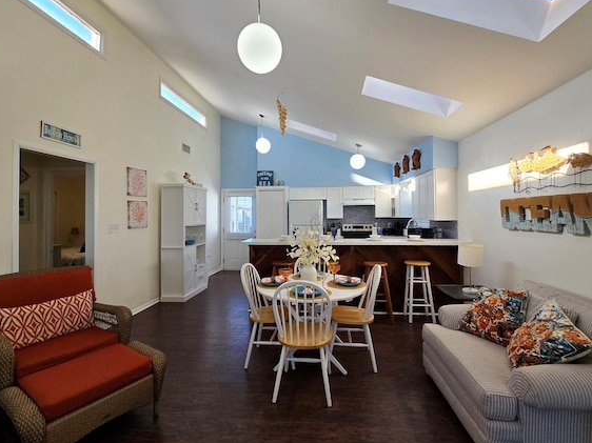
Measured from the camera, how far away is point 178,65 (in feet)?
16.2

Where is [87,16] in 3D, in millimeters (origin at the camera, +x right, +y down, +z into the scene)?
(-2454, -2437, 3382)

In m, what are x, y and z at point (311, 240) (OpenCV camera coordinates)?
(0.15, 0.17, 2.67)

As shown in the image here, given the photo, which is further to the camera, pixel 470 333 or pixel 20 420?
pixel 470 333

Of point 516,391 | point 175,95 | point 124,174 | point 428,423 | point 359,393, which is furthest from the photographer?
point 175,95

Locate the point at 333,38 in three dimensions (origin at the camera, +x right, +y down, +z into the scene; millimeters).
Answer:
(360, -1739, 2621)

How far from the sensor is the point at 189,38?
3781 millimetres

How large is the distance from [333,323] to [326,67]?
9.10ft

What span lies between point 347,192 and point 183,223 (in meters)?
3.94

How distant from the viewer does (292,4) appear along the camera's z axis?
7.92ft

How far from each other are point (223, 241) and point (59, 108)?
192 inches

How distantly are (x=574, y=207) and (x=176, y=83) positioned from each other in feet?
19.6

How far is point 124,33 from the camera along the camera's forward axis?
3.99 m

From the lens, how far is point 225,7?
9.42 feet

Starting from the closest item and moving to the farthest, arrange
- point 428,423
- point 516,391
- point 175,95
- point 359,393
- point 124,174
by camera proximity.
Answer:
point 516,391
point 428,423
point 359,393
point 124,174
point 175,95

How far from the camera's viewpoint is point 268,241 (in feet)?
14.1

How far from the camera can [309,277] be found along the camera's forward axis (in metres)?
2.75

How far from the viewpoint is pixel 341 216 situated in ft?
23.5

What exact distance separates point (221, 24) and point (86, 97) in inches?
71.8

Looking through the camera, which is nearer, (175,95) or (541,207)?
(541,207)

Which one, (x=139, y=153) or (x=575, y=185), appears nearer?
(x=575, y=185)

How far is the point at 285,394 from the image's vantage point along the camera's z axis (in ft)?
7.51

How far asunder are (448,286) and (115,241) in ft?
14.4
